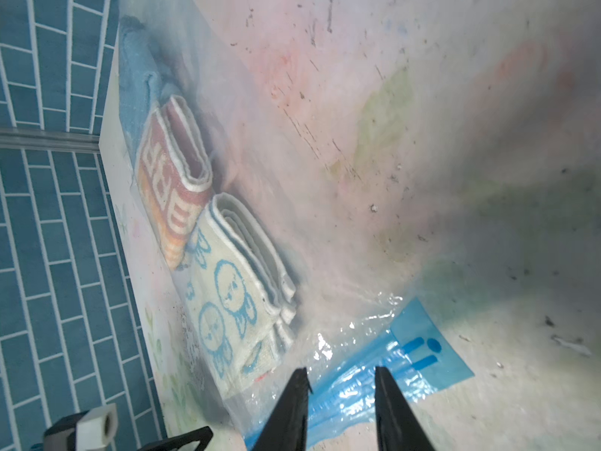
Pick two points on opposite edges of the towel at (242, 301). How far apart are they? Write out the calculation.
True span ≈ 14.1 cm
Edge pixels: (207, 206), (268, 371)
Apparent span = √((268 − 207)² + (371 − 206)²) = 176 px
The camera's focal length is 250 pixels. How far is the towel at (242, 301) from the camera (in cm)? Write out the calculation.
Distance = focal length × true span ÷ apparent span = 250 × 14.1 ÷ 176 = 20.0 cm
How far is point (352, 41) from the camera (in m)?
0.141
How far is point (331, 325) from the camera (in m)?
0.181
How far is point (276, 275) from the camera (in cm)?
20.1
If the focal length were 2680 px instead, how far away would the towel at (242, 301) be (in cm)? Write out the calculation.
Distance = focal length × true span ÷ apparent span = 2680 × 14.1 ÷ 176 = 214.7 cm
